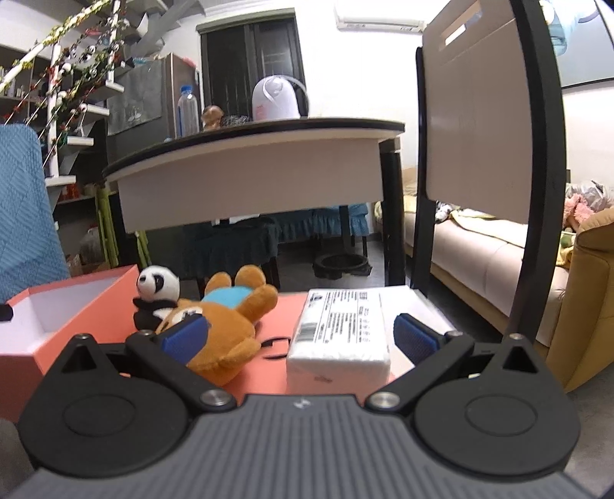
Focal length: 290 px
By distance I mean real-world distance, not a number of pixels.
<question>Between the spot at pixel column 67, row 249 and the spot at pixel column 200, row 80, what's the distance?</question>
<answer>Just about 1.821 metres.</answer>
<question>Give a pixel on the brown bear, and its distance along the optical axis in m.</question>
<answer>column 222, row 337, 0.238 metres</answer>
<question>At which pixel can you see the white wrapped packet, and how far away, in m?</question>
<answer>column 342, row 330, 0.243 metres</answer>
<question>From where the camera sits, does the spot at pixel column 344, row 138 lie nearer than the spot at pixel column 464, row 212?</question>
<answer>Yes</answer>
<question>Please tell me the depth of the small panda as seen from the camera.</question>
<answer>0.318 metres, roughly.</answer>
